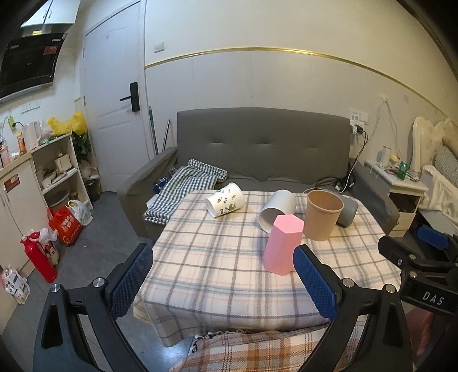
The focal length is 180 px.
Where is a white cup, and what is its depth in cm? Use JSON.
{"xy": [228, 199], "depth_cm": 42.2}
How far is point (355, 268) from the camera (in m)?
0.257
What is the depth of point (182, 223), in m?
0.422
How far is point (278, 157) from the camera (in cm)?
101.7
